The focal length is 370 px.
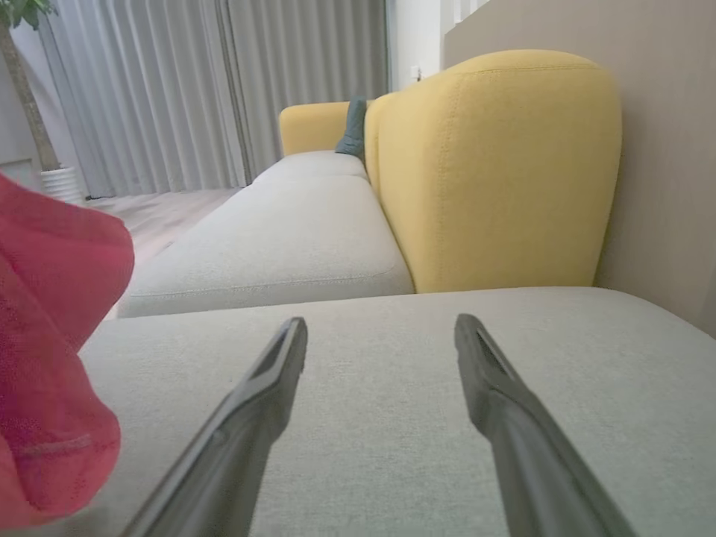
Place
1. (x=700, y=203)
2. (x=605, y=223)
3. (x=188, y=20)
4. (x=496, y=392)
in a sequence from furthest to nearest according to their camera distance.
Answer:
(x=188, y=20) > (x=605, y=223) > (x=700, y=203) > (x=496, y=392)

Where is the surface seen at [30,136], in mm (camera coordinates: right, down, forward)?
(-2628, -1062, 3046)

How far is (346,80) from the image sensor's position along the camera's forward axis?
3551 mm

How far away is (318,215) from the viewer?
0.981 metres

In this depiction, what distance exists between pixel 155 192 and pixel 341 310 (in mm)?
4006

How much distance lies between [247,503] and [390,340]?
326 mm

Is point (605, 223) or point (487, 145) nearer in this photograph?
point (487, 145)

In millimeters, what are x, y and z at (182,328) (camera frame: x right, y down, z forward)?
(-216, 75, 457)

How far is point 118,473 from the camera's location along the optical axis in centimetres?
25.6

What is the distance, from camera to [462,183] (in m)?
0.565

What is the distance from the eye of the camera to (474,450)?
0.251 m

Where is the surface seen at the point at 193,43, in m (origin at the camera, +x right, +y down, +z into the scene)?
(-1.436, -1.965, 3.385)

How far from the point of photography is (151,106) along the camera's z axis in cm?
355.8

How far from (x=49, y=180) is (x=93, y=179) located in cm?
90.8

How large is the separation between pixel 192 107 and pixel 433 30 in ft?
8.581

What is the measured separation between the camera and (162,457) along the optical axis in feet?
0.870

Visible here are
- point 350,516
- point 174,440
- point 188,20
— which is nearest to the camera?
point 350,516

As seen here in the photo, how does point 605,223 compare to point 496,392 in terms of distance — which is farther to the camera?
point 605,223

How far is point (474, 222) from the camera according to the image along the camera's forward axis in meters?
0.582

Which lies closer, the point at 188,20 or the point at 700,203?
the point at 700,203

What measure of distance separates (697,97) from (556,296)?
0.303 m

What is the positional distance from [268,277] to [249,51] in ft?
11.393

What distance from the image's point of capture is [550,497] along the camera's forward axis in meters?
0.056
